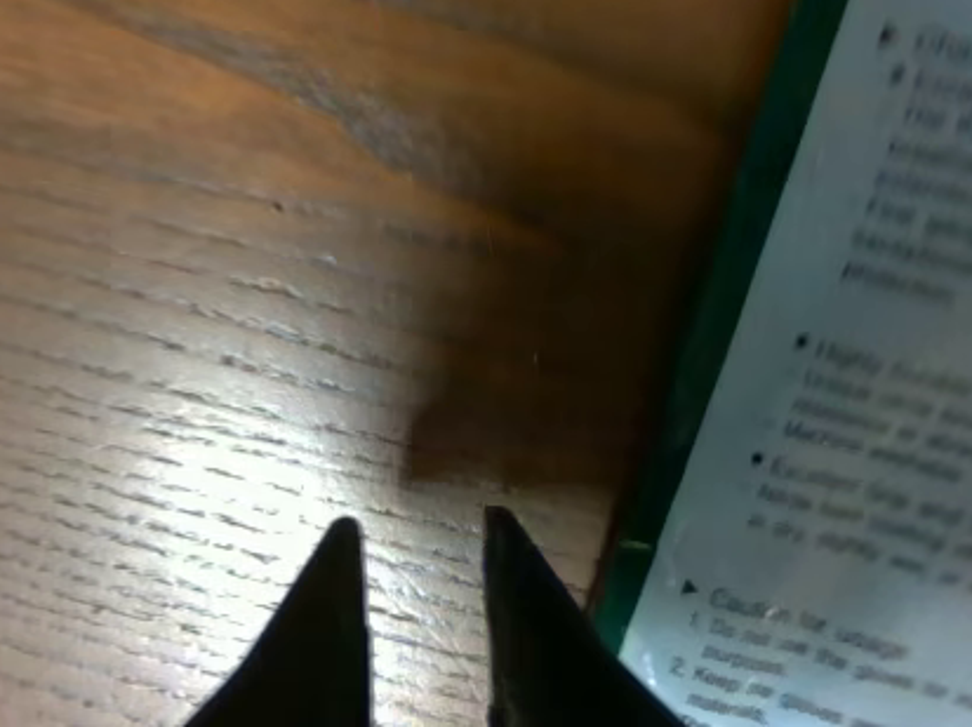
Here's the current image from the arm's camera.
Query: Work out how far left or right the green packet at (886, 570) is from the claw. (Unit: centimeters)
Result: 6.7 centimeters right or so.
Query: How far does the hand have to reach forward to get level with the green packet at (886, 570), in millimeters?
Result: 9 millimeters in the pointing direction.
